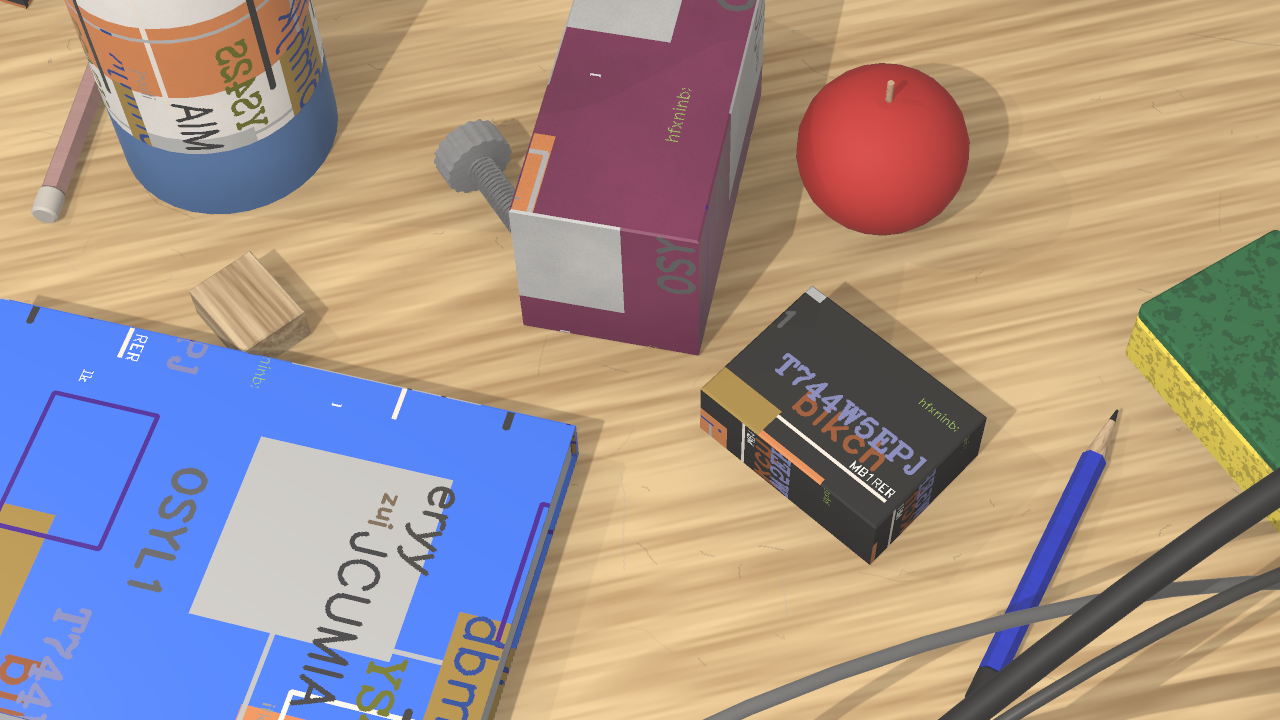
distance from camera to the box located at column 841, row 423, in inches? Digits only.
29.2
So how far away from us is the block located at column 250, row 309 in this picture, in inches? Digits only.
31.0
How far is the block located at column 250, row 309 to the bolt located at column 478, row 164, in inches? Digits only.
4.2
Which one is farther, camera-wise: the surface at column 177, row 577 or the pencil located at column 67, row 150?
pencil located at column 67, row 150
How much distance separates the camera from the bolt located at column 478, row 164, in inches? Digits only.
32.2
